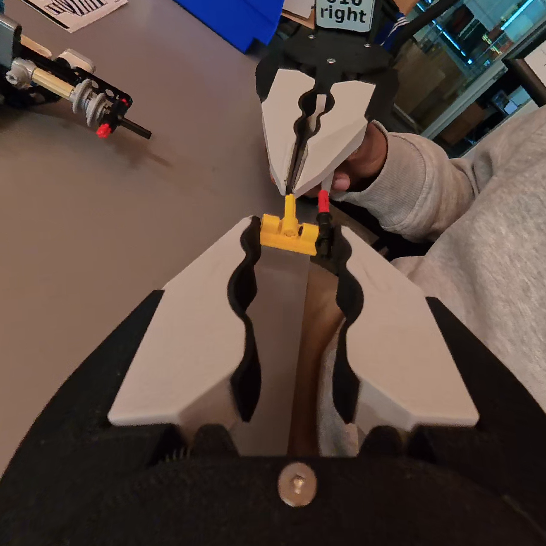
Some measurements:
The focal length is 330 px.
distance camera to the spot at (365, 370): 72 mm
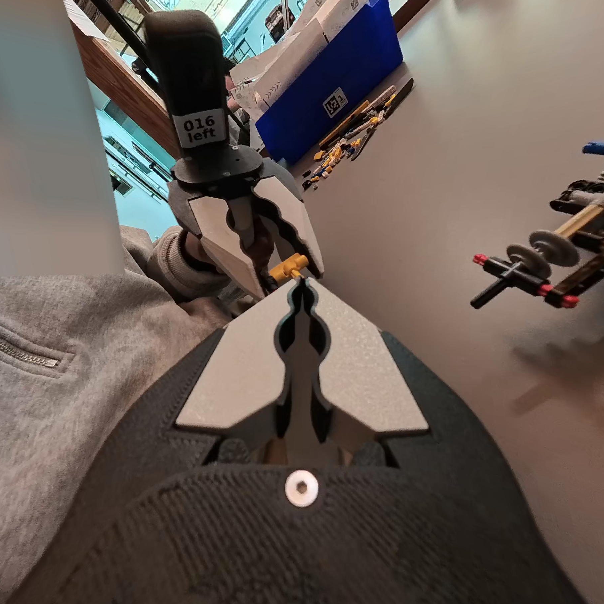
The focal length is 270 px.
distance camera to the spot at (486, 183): 196 mm
